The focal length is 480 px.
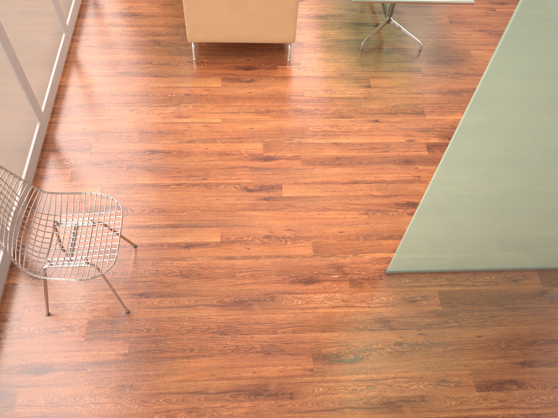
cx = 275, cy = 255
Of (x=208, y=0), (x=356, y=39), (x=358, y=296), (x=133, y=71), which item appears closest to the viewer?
(x=358, y=296)

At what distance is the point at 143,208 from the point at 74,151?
28.8 inches

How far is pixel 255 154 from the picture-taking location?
3.45 meters

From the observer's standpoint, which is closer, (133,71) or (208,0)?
(208,0)

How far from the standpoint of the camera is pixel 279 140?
3538mm

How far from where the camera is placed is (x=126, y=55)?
156 inches

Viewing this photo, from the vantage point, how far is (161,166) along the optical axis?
3.35 meters

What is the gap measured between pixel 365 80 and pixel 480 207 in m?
1.95

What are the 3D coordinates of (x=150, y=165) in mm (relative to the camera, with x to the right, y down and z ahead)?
(-868, -627, 3347)

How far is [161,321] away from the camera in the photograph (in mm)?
2739

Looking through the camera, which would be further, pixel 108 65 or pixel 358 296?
pixel 108 65

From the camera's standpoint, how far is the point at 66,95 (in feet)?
12.0

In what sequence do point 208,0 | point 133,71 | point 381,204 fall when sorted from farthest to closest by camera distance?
point 133,71, point 208,0, point 381,204

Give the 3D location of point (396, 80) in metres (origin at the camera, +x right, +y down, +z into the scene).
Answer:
(1.00, -1.44, 3.96)

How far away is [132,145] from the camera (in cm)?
344

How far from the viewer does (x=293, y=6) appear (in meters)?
3.62

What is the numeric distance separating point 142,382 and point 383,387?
129 cm

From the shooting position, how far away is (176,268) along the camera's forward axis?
2924 mm

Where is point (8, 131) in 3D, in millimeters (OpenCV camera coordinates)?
(-1605, -749, 2897)

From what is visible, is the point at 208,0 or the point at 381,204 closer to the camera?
the point at 381,204

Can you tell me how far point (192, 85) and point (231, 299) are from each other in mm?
1919

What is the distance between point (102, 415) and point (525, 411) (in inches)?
87.4

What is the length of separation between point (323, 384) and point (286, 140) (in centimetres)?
182
